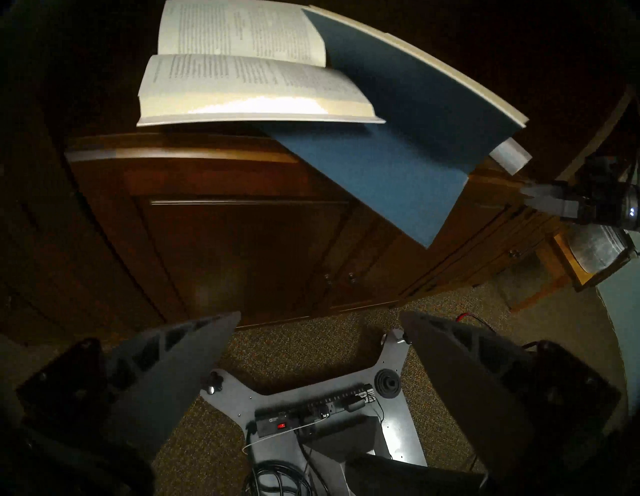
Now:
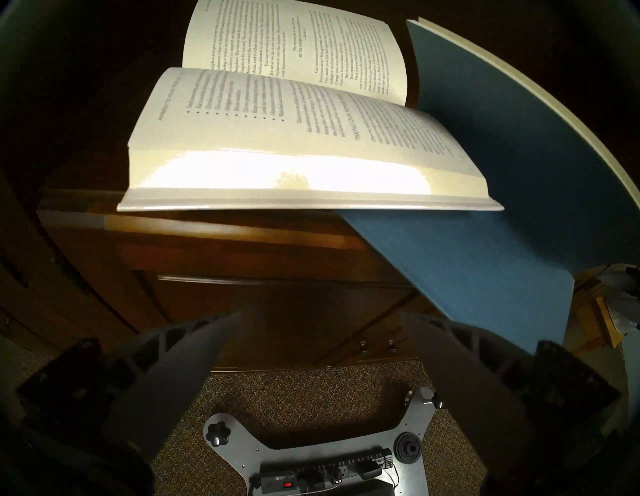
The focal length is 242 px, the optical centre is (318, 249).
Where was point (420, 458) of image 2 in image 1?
[401, 393]
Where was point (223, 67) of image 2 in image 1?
[187, 52]
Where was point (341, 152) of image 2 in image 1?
[264, 91]
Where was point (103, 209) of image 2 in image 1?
[115, 145]
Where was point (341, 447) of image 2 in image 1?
[327, 387]
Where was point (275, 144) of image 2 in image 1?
[223, 89]
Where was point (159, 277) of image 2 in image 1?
[151, 202]
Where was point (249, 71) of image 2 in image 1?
[205, 53]
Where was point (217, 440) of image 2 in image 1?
[212, 389]
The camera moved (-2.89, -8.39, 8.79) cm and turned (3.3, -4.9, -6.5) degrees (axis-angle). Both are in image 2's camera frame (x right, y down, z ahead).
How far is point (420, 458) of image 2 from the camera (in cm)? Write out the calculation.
Match in image 1: (401, 393)
Lens distortion: too large to triangulate
Depth ≈ 65.3 cm
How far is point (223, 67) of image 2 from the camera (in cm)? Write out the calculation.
Match in image 1: (187, 52)
Lens distortion: too large to triangulate
Depth ≈ 19.4 cm
